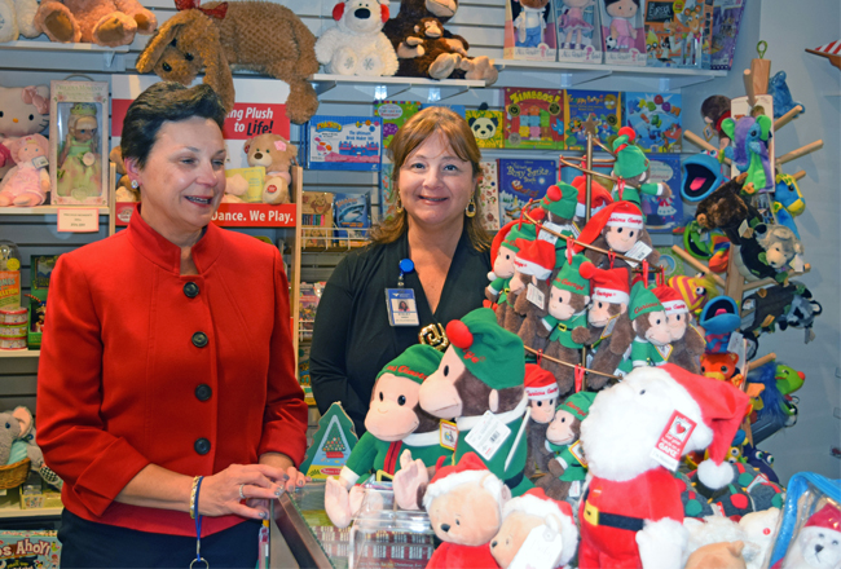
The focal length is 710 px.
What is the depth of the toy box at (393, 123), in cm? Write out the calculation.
Endpoints: (385, 100), (385, 148)
Physical size ≈ 24.5 cm
Apparent size = 148 - 100 = 48 px
Depth = focal length · physical size / apparent size = 710 · 24.5 / 48 = 362.4 cm
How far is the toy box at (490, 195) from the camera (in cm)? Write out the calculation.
Endpoints: (487, 160), (491, 231)
Physical size ≈ 37.3 cm
Apparent size = √((491 - 487)² + (231 - 160)²) = 71 px
Depth = focal length · physical size / apparent size = 710 · 37.3 / 71 = 373.0 cm
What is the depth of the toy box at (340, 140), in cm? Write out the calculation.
Endpoints: (307, 144), (381, 144)
Physical size ≈ 36.5 cm
Apparent size = 381 - 307 = 74 px
Depth = focal length · physical size / apparent size = 710 · 36.5 / 74 = 350.2 cm
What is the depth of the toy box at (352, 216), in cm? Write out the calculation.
Endpoints: (352, 193), (352, 247)
Physical size ≈ 26.1 cm
Apparent size = 247 - 193 = 54 px
Depth = focal length · physical size / apparent size = 710 · 26.1 / 54 = 343.2 cm
